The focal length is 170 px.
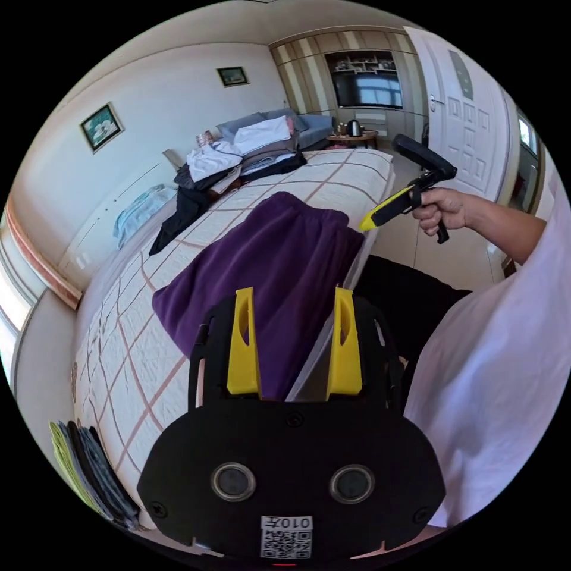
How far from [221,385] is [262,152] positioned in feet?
2.751

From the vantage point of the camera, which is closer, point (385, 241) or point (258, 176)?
point (258, 176)

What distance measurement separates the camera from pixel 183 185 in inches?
25.22

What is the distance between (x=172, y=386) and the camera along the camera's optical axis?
0.823ft

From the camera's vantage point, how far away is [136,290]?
0.498 metres

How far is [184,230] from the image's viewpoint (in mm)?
629

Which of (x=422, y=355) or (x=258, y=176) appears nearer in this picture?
(x=422, y=355)

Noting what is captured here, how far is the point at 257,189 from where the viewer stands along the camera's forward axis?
24.61 inches

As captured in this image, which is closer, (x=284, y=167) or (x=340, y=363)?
(x=340, y=363)

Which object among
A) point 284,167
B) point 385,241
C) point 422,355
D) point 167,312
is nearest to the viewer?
point 422,355

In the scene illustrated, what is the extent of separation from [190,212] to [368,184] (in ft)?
2.454

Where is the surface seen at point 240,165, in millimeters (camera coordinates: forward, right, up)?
(629, -212, 579)

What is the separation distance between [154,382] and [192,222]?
646mm

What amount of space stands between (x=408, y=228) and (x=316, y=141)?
229.2cm

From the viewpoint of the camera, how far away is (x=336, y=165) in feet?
1.875

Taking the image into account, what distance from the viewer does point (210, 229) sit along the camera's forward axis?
0.538 meters

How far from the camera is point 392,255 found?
3.379 feet

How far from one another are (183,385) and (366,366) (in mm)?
325

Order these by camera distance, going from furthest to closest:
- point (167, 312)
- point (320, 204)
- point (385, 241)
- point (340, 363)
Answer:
point (385, 241)
point (320, 204)
point (167, 312)
point (340, 363)

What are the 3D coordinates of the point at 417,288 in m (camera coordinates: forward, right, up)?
(0.332, 0.318, 0.007)

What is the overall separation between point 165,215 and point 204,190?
0.664m

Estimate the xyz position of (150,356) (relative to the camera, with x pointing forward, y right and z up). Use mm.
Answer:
(305, -327, -158)

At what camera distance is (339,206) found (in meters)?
0.423
